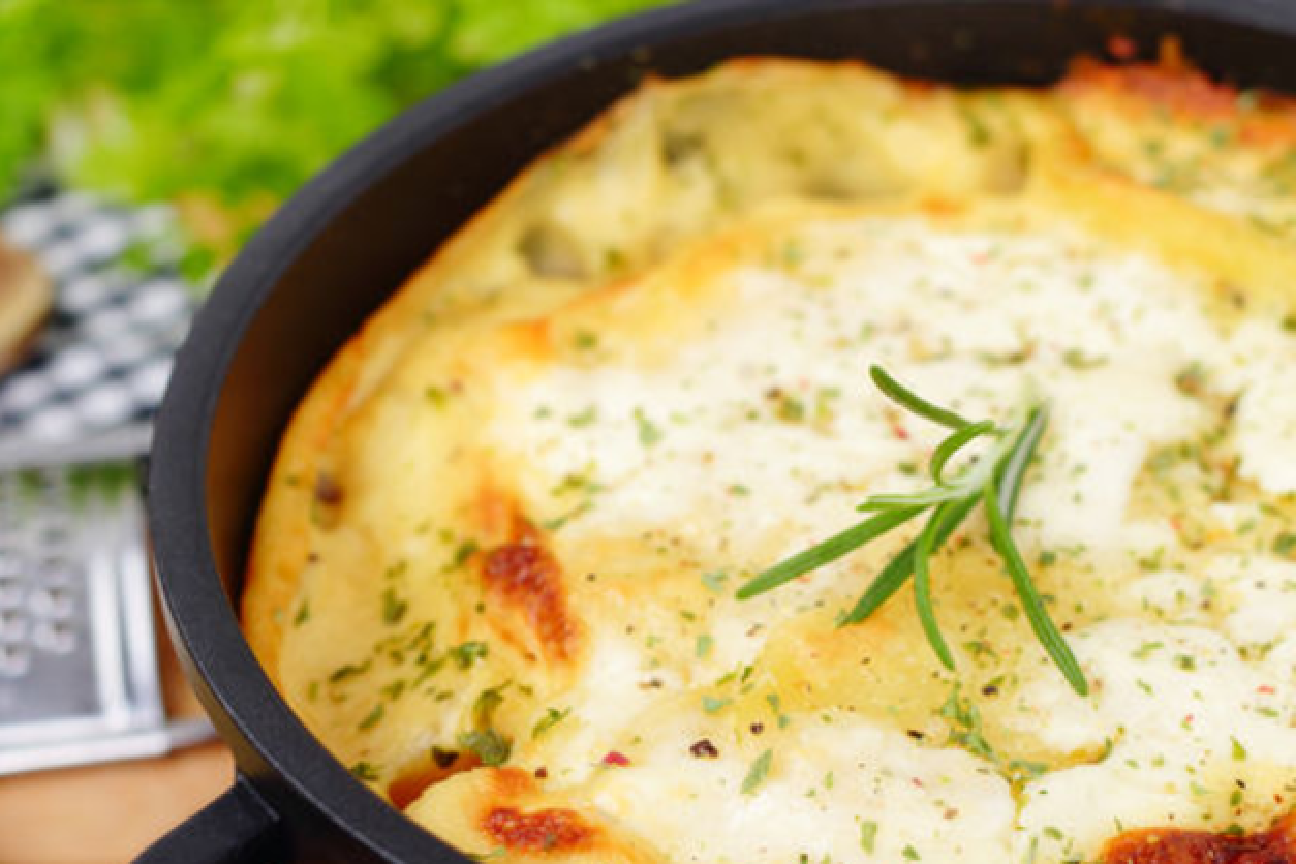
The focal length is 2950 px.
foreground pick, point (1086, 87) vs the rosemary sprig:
the rosemary sprig
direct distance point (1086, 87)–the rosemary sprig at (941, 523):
5.3 inches
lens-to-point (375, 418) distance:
17.7 inches
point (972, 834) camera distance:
14.7 inches
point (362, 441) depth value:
17.7 inches
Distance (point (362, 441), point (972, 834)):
4.8 inches
